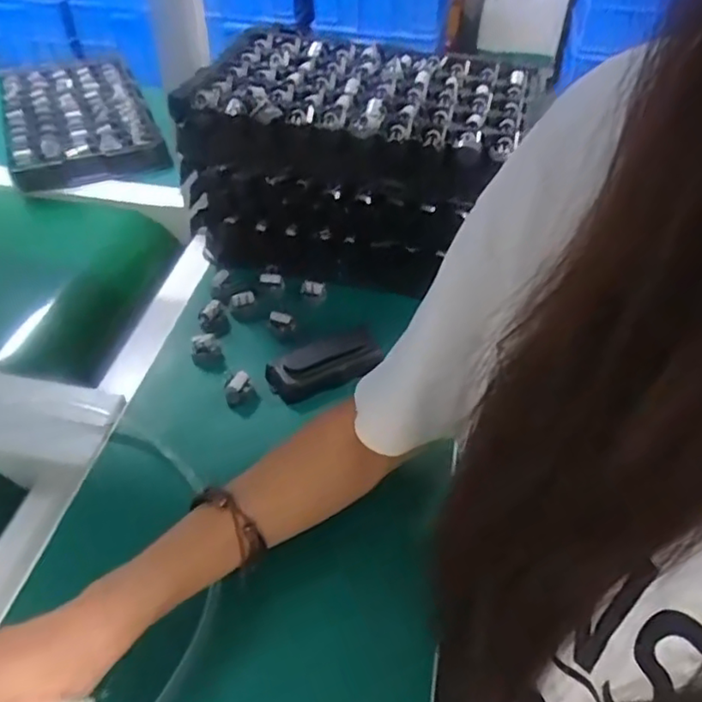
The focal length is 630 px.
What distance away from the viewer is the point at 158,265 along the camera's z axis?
32.43 inches

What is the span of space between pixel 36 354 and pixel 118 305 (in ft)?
0.37

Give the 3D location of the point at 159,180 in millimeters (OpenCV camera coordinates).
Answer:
(-269, -239, 889)

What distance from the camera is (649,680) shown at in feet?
0.81

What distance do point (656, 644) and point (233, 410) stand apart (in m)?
0.42

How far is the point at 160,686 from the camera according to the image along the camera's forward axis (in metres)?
0.41

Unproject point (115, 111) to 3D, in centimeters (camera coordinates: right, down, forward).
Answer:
(-35.7, -36.4, 96.1)

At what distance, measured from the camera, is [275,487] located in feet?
1.43

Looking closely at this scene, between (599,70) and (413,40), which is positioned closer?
(599,70)

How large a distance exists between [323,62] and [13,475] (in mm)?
523

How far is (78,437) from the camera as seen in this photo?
55.2 cm

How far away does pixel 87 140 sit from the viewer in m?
0.90

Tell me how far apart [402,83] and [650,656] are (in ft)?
1.87

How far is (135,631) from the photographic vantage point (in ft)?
1.20

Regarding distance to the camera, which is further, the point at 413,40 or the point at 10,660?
the point at 413,40

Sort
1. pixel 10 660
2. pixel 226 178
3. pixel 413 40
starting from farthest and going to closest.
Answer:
pixel 413 40 > pixel 226 178 > pixel 10 660

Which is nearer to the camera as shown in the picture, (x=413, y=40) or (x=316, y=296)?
(x=316, y=296)

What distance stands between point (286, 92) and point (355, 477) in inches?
15.60

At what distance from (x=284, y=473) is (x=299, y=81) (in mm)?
424

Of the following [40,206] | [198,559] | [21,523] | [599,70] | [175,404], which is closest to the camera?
[599,70]

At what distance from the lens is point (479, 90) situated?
65.5cm

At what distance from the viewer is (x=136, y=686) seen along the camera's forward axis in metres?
0.41

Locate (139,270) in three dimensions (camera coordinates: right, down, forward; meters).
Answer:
(-0.271, -0.103, 0.813)
